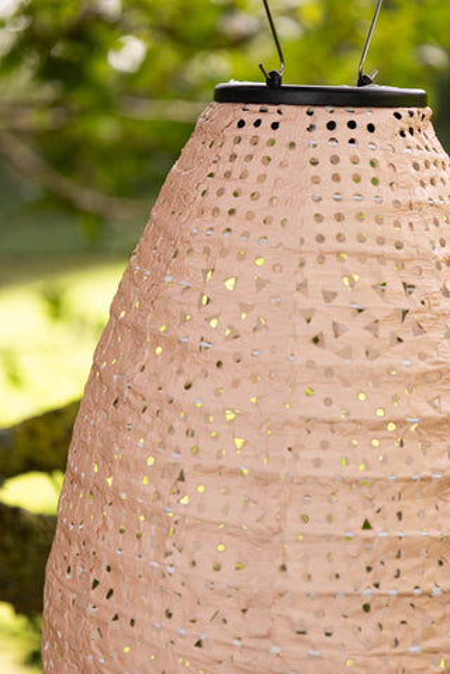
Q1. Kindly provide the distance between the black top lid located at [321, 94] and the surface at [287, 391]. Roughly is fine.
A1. ~18 centimeters

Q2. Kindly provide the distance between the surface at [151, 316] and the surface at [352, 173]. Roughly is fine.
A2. ~15 centimeters

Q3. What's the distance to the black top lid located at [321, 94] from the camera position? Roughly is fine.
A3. It's 87 centimeters away.

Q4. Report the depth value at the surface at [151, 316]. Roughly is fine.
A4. The camera is 90 centimeters from the surface at [151, 316].

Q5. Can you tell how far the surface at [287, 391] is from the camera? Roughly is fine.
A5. Looks like 84 centimeters.

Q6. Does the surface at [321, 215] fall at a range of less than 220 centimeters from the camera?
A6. Yep

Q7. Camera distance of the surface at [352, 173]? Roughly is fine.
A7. Approximately 87 centimeters.

